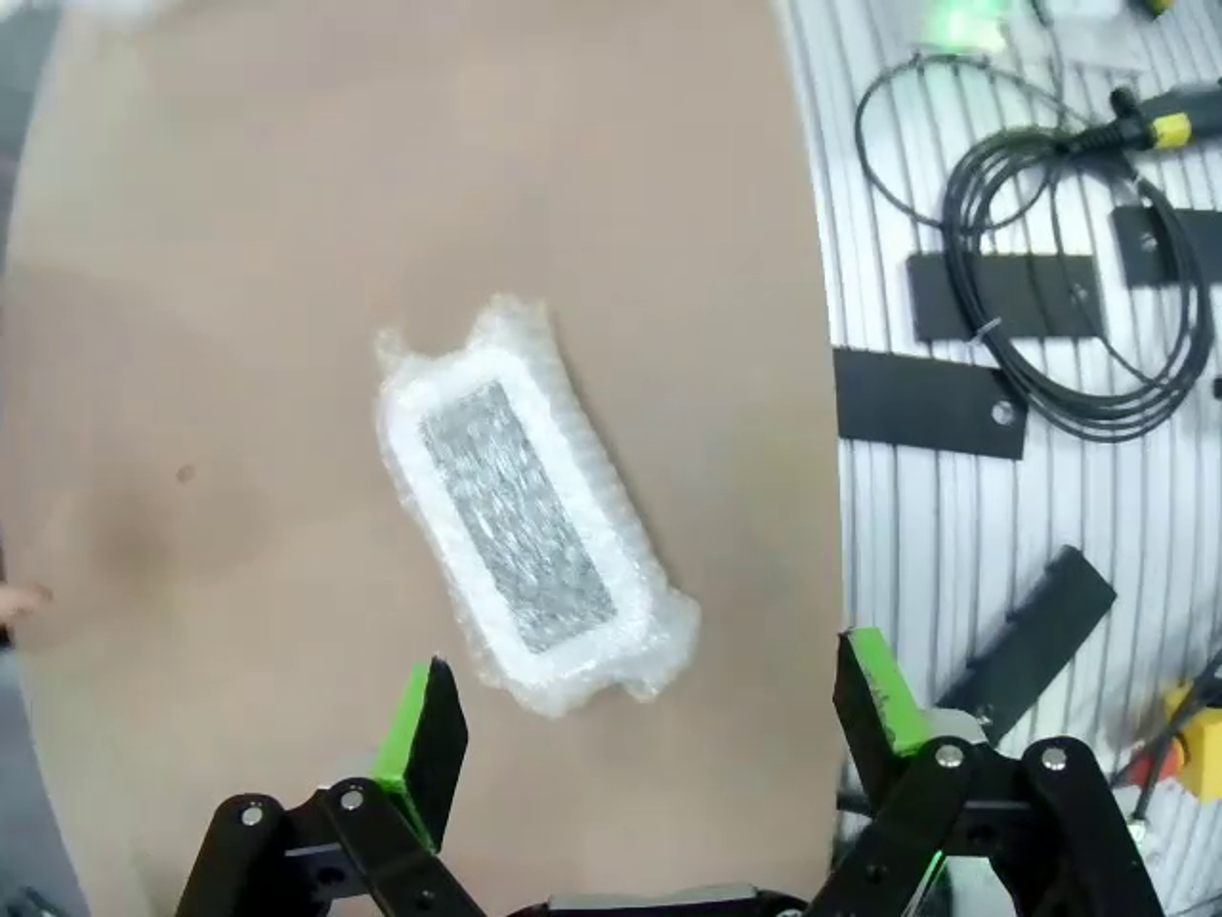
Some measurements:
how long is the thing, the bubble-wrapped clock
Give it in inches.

Best guess, 6.0 inches.

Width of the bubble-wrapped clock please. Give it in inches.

Probably around 3.2 inches.

